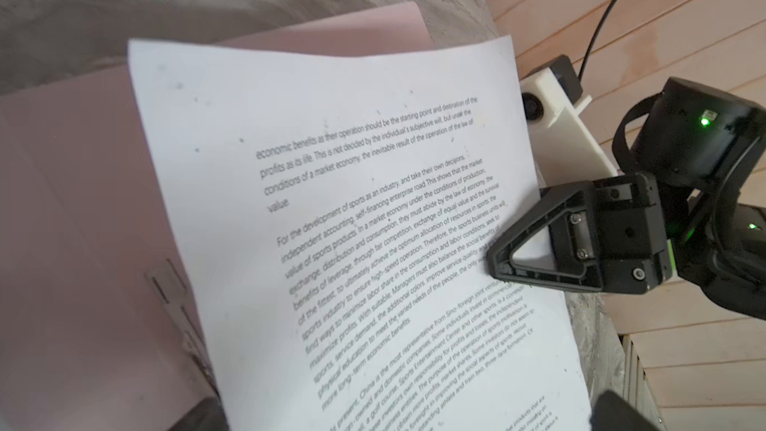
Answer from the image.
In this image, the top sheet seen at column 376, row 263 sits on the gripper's left.
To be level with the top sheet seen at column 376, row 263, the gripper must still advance 8 cm.
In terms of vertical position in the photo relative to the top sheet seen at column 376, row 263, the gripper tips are further down.
